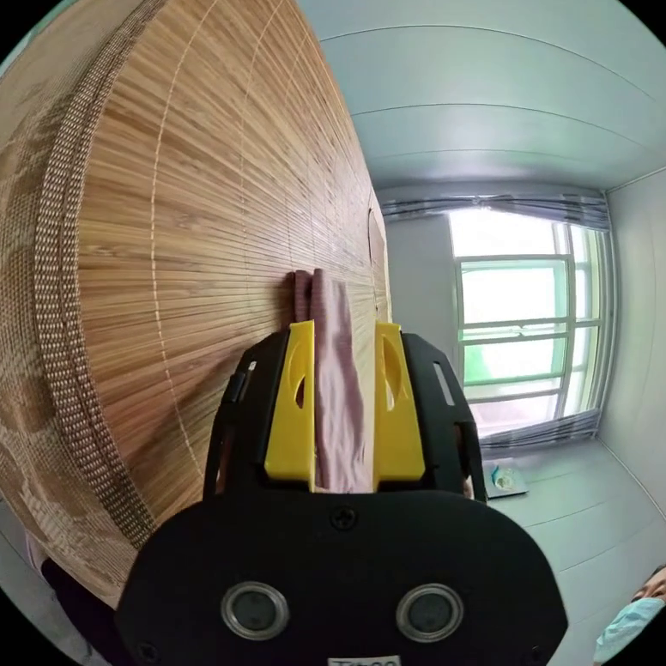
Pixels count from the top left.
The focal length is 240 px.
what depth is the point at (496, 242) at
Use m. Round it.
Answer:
around 2.07 meters
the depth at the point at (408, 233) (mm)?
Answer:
around 2238 millimeters
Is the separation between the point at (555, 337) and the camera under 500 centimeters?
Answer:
yes
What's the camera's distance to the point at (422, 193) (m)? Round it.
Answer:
around 2.11 meters
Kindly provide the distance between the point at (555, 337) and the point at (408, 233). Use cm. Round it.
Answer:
around 208 centimeters
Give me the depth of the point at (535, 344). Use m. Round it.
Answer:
around 2.11 meters
